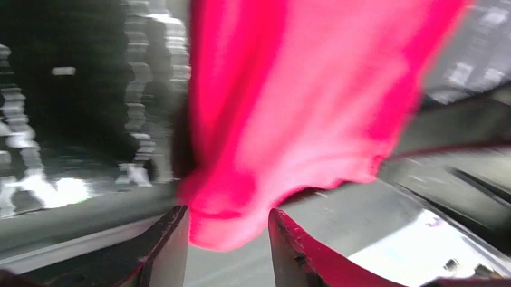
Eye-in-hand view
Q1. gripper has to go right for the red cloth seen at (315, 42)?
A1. Yes.

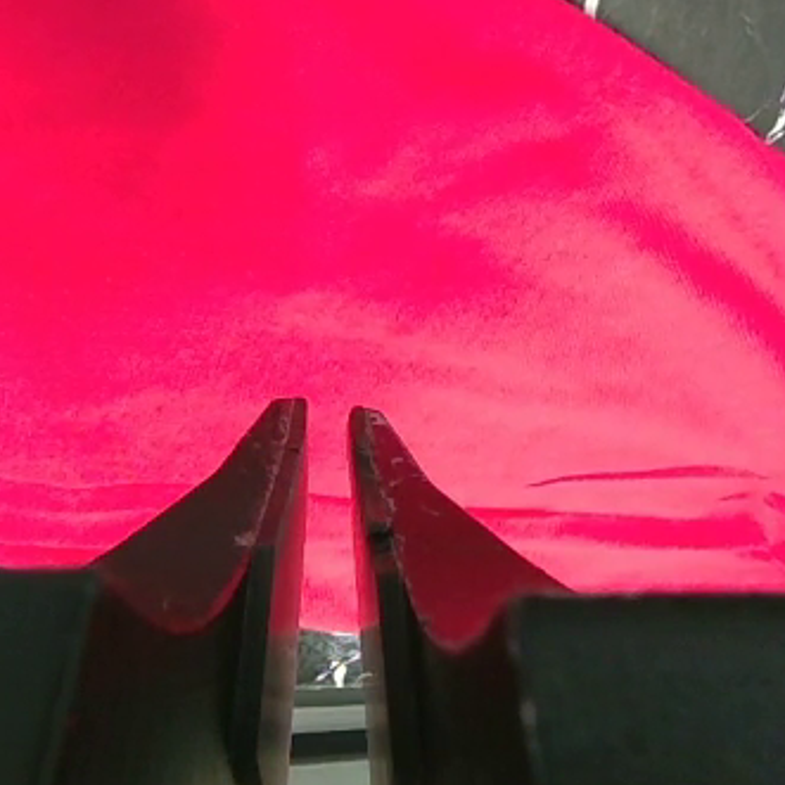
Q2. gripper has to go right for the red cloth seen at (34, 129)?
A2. No.

